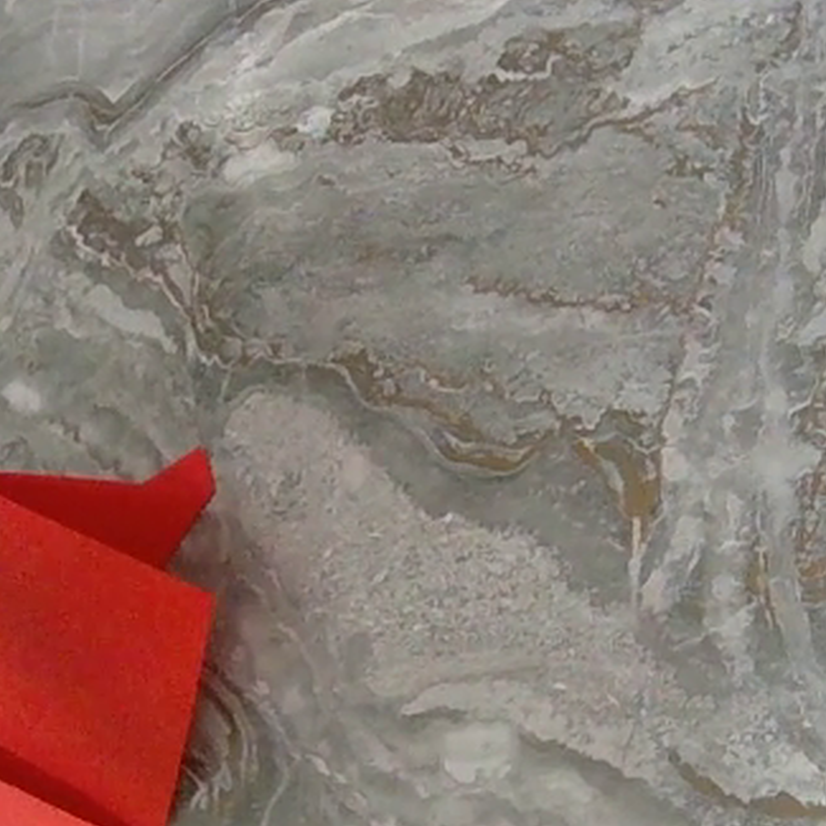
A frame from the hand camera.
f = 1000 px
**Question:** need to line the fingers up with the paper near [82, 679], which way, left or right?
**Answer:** left

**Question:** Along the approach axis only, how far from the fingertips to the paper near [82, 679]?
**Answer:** 15.8 centimeters

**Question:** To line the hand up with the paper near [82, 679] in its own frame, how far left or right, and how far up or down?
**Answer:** left 10.5 centimeters, down 14.5 centimeters

